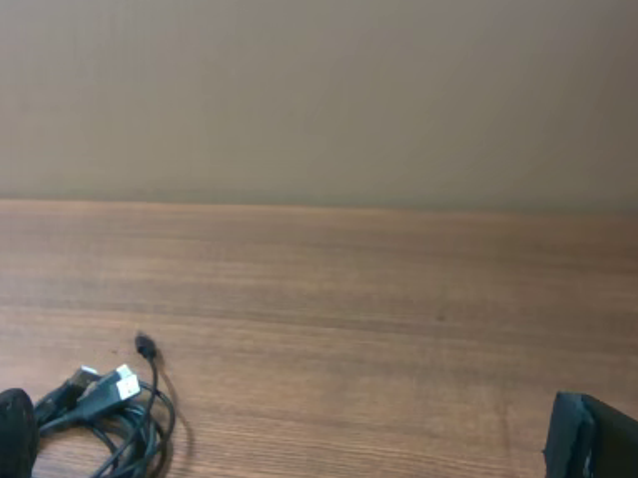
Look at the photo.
> If you want to line up with the black plug at x=145, y=345, is it a left or a right move?
1: left
2: right
1: left
> Is the black plug at x=145, y=345 beyond where the jaws end up after a 52 cm advance along their pointing direction?
1: No
2: Yes
1: No
